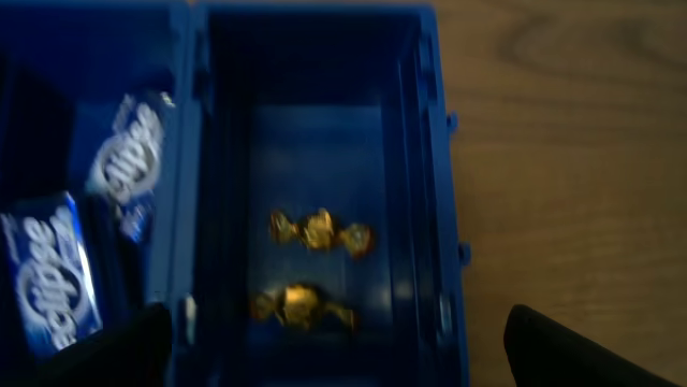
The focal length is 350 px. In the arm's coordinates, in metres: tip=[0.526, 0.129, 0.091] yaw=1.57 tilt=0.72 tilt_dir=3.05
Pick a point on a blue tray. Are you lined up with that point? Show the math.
Blue tray: pixel (308, 128)
Going straight down, the gripper lands at: (328, 290)
Error right in the picture ≈ -0.015 m
Error up in the picture ≈ 0.095 m
Picture right, in the arm's axes = (cos(yaw), sin(yaw)) = (cos(1.57), sin(1.57)) = (0.001, 1.000)
Picture up, in the arm's axes = (-sin(yaw), cos(yaw)) = (-1.000, 0.001)
Move = error right × picture right + error up × picture up = -0.015 × (0.001, 1.000) + 0.095 × (-1.000, 0.001) = (-0.095, -0.015) m
Goal = tip + move = (0.526, 0.129) + (-0.095, -0.015) = (0.431, 0.114) m
Length of the move = √((-0.095)² + (-0.015)²) = 0.096 m
Lined up (within 0.02 m)? 0.096 ≥ 0.02, so no
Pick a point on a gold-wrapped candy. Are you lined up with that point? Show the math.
Gold-wrapped candy: pixel (318, 230)
Going straight down, the gripper lands at: (328, 290)
Error right in the picture ≈ -0.007 m
Error up in the picture ≈ 0.032 m
Picture right, in the arm's axes = (cos(yaw), sin(yaw)) = (cos(1.57), sin(1.57)) = (0.001, 1.000)
Picture up, in the arm's axes = (-sin(yaw), cos(yaw)) = (-1.000, 0.001)
Move = error right × picture right + error up × picture up = -0.007 × (0.001, 1.000) + 0.032 × (-1.000, 0.001) = (-0.032, -0.007) m
Goal = tip + move = (0.526, 0.129) + (-0.032, -0.007) = (0.494, 0.122) m
Length of the move = √((-0.032)² + (-0.007)²) = 0.033 m
Lined up (within 0.02 m)? 0.033 ≥ 0.02, so no
